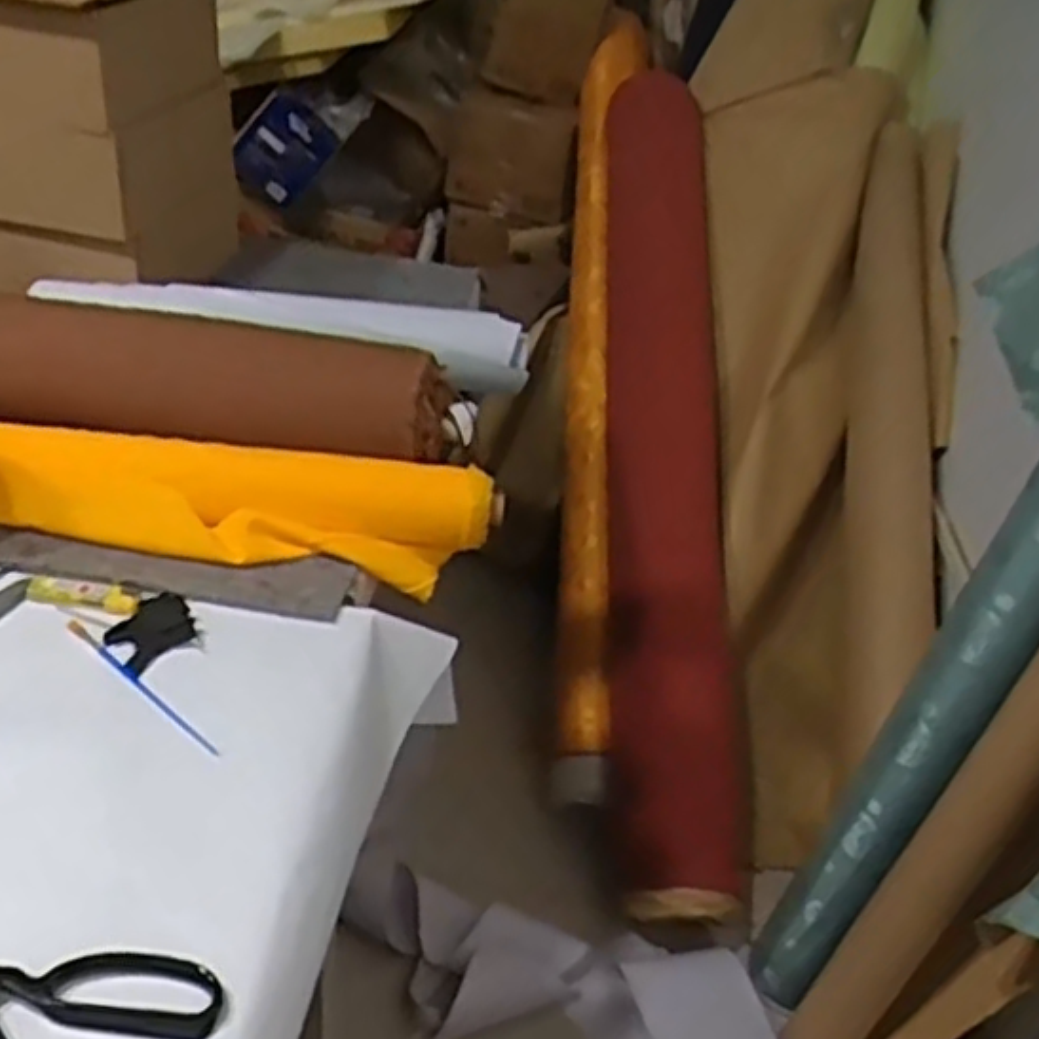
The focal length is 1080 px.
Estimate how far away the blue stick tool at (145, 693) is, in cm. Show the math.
Edge pixels: (69, 622), (218, 755)
Real size parallel to the image plane: about 13.1 cm
Size in pixels = sqrt((218 - 69)^2 + (755 - 622)^2) = 200 px
Depth = focal length * real size / size in pixels = 1080 * 13.1 / 200 = 70.7 cm
